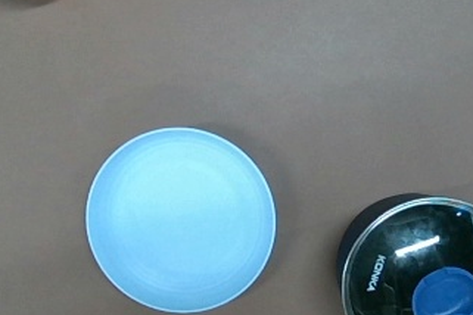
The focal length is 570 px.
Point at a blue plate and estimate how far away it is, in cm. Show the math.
Position in the image: (180, 206)
Edges: (86, 220), (274, 220)
Apparent size = 274 − 86 = 188 px
True size ≈ 20.0 cm
Depth = focal length × true size ÷ apparent size = 570 × 20.0 ÷ 188 = 60.6 cm
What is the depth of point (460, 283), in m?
0.50
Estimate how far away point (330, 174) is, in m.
0.61
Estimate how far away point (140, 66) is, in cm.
59.4
